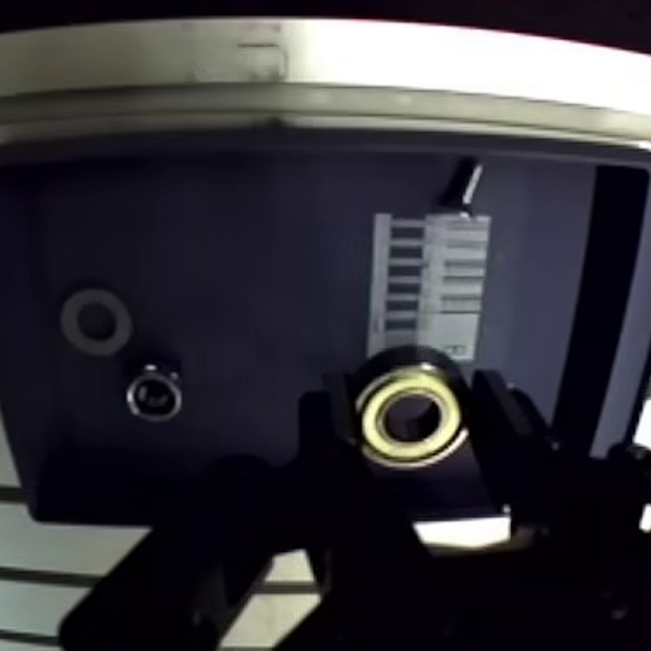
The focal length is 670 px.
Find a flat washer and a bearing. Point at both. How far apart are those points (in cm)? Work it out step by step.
Flat washer: pixel (94, 321), depth ≈ 20.4 cm
Bearing: pixel (374, 416), depth ≈ 17.6 cm
Difference in the image plane ≈ 8.9 cm
Depth difference = 20.4 − 17.6 = 2.8 cm
Total distance = √(difference in the image plane² + depth difference²) = √(8.9² + 2.8²) = 9.3 cm
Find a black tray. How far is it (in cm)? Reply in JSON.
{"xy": [239, 225], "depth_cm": 19.5}
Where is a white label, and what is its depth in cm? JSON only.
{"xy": [431, 286], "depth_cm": 20.4}
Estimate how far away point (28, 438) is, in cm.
20.4
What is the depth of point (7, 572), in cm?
27.2
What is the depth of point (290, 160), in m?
0.19
